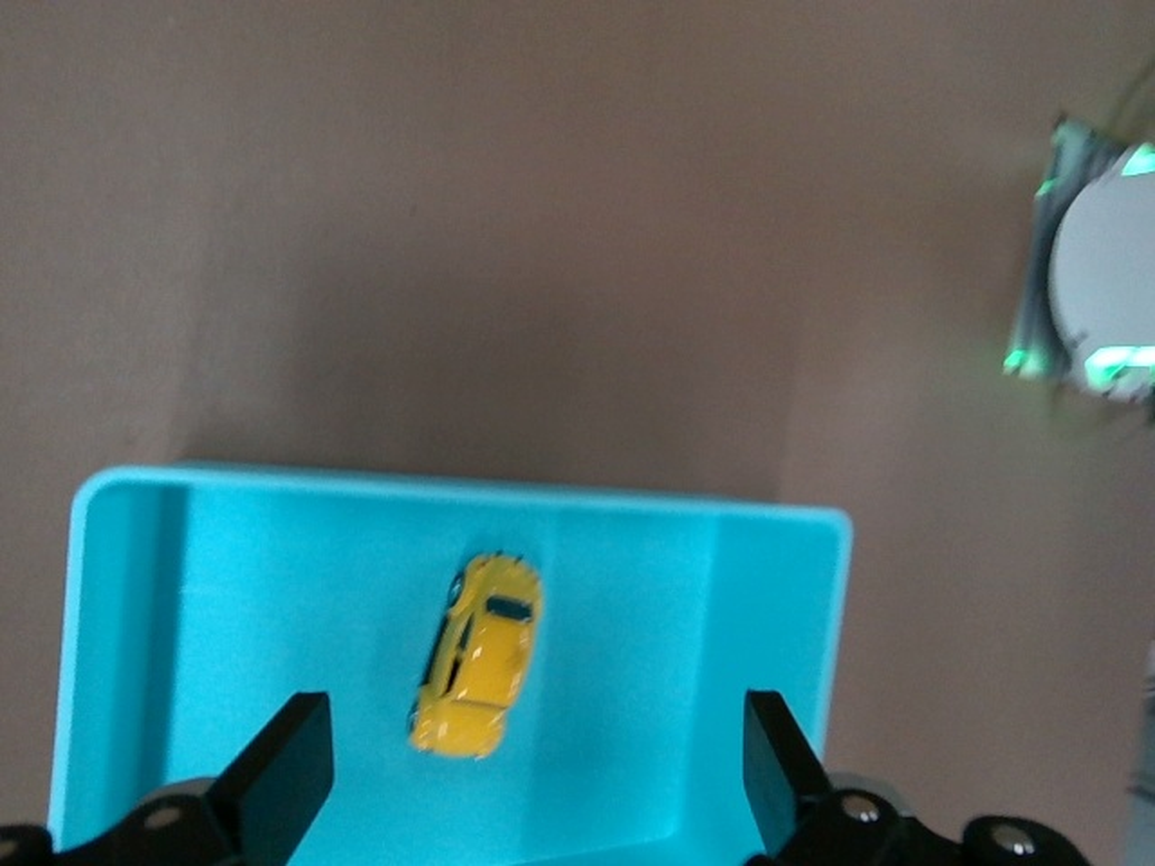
Measured from the camera, what are the coordinates of the yellow beetle car along x right, y down, z forward? Please use metres. -> (-0.051, 0.102, 0.338)
